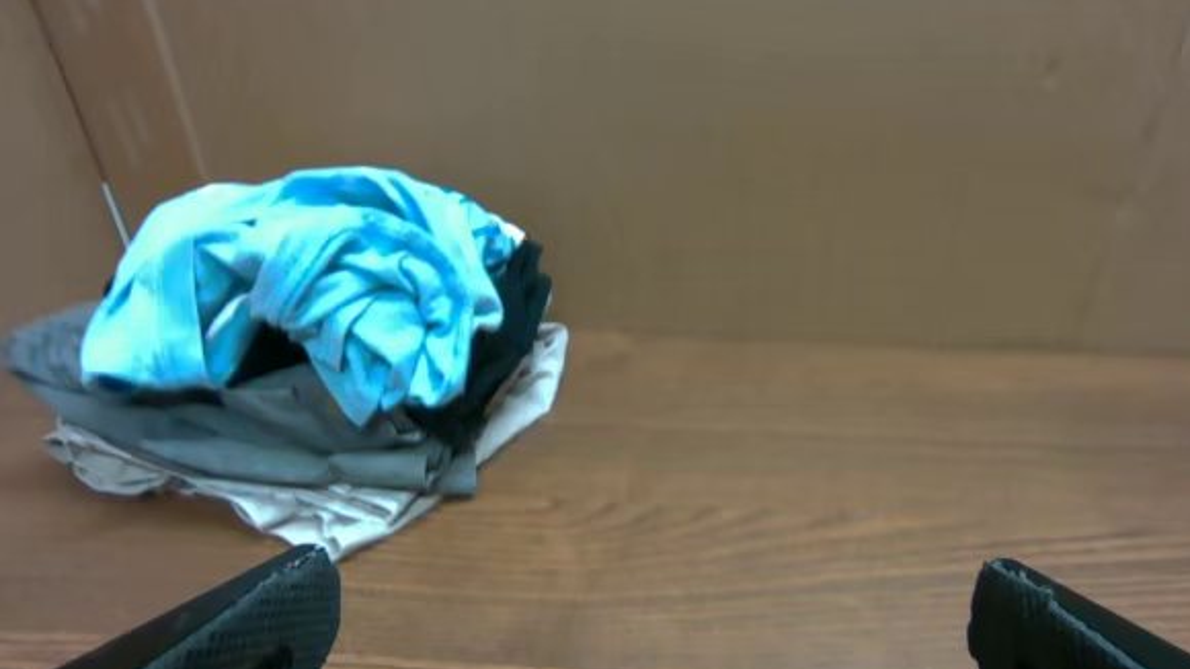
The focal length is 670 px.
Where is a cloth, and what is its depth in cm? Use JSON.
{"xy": [339, 253], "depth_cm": 34.6}
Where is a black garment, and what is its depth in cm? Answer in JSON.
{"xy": [448, 421], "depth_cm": 39.4}
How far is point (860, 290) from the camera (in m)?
0.616
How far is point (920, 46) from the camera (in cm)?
51.7
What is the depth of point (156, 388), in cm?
34.9
